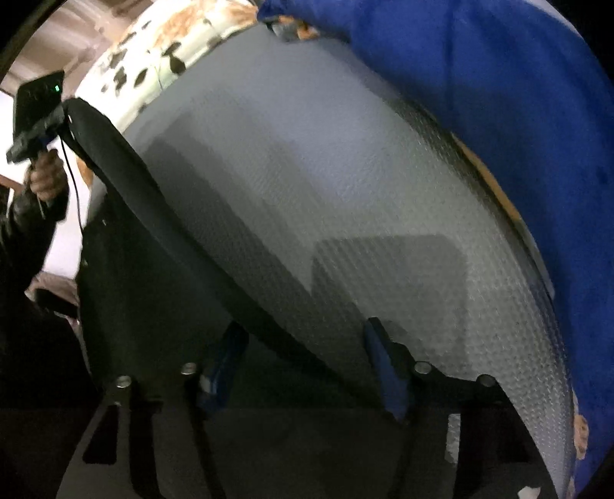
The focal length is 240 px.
1. How far does the camera sit from the point at [382, 216]? A rough figure will do.
14 centimetres
2. is the point at [441, 225] more distant from the lens than the point at [154, 144]
No
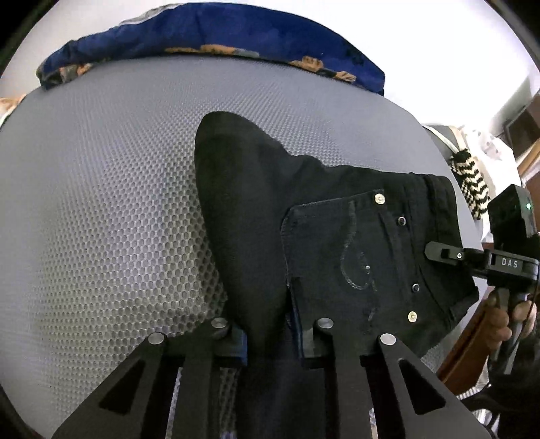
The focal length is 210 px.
3. How far does the camera sit from the point at [331, 71]? A rough figure will do.
34 centimetres
4. is the point at [114, 315] more distant from the lens than the point at [150, 217]
No
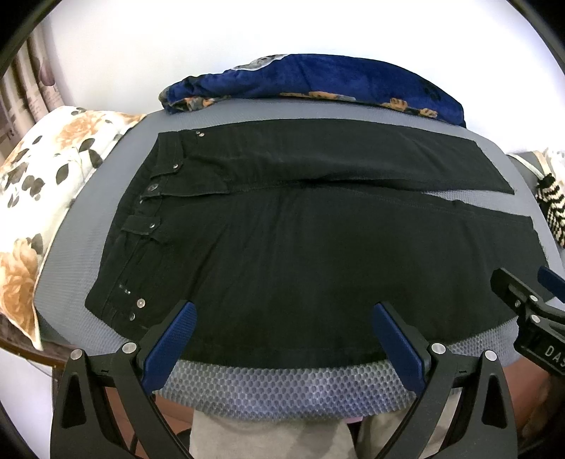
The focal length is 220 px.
5. How far does the camera sit from the point at [383, 72]? A rough figure will do.
35 centimetres
6. is the point at [390, 393] more distant from the lens than the point at [426, 296]
No
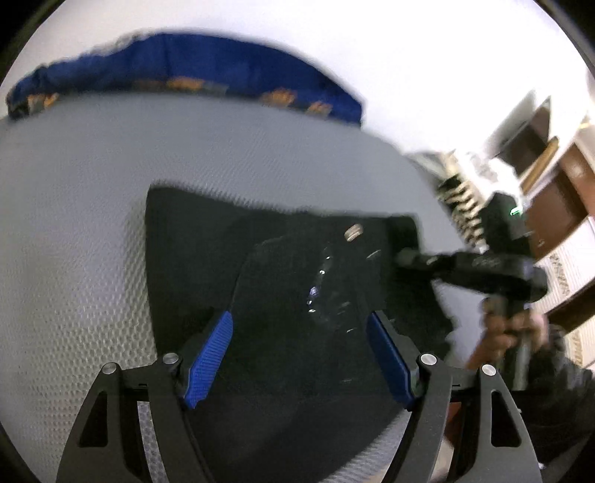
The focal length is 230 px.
7. How far does the camera sit from the point at [421, 231]? A rough figure will do.
38 centimetres
8. is the point at [266, 400] more distant from the lens than the point at [383, 277]
No
